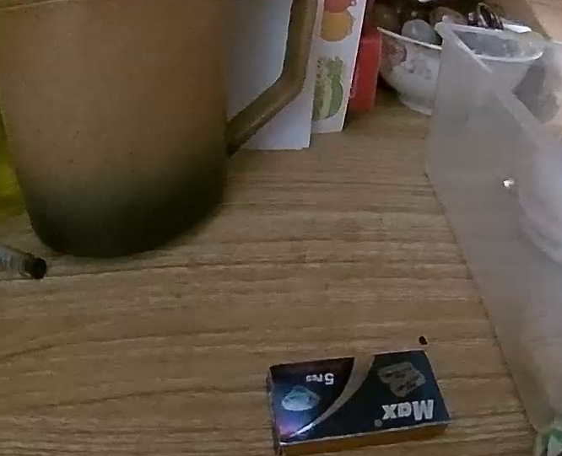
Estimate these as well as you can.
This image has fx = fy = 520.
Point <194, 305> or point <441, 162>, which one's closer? point <194, 305>
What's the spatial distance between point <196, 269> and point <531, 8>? 30.0 cm
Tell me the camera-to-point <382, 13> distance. 26.3 cm
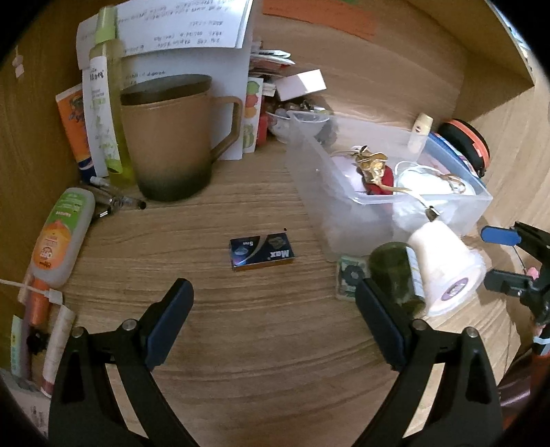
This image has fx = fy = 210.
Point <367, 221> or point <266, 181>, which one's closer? point <367, 221>
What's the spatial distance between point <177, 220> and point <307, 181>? 12.6 cm
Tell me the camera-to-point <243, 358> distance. 11.1 cm
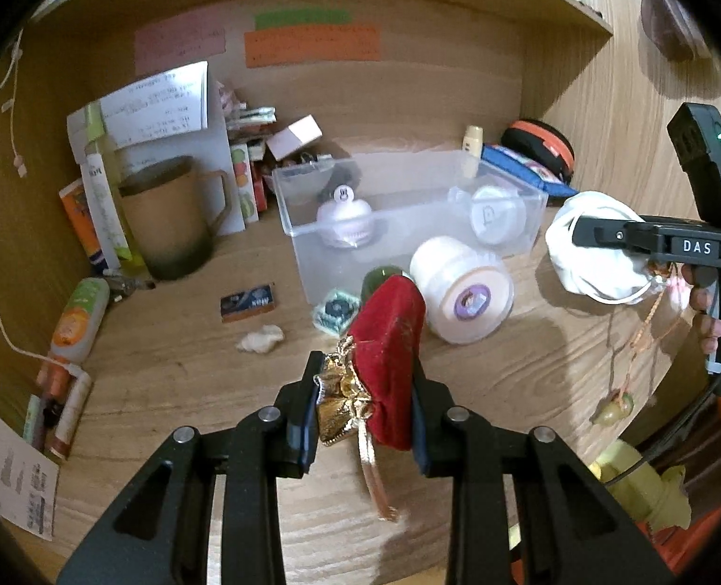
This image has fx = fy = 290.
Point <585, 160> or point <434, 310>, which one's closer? point <434, 310>
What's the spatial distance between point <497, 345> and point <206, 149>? 34.7 cm
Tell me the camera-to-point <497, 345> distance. 20.1 cm
